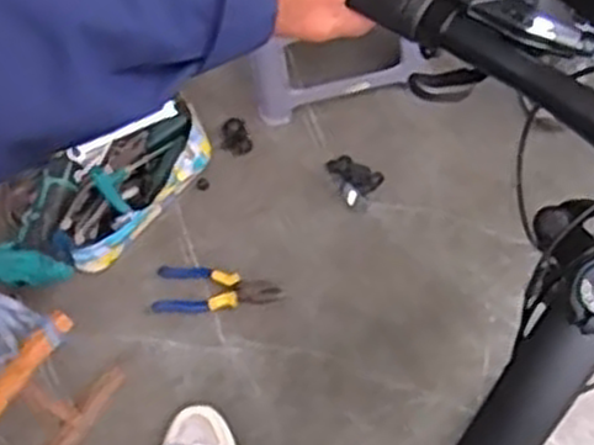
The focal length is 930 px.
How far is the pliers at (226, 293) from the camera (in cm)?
147.0
